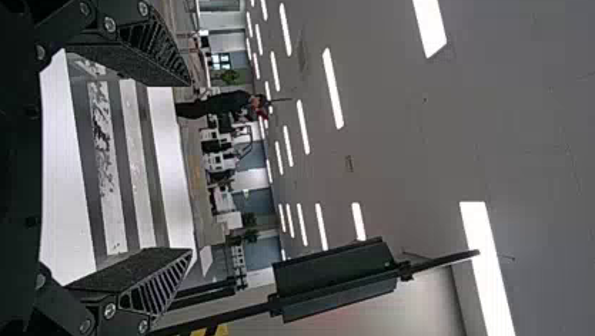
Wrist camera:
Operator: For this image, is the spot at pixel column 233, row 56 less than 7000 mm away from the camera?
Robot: no
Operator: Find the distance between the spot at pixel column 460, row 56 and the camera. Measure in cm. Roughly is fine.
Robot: 216 cm
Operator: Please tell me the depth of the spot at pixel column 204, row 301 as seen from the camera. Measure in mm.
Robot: 2297 mm
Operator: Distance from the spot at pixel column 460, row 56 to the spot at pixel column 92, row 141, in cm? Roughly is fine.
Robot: 282 cm
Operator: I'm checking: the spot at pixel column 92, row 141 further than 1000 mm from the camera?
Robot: yes
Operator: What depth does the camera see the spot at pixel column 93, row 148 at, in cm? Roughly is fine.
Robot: 240 cm
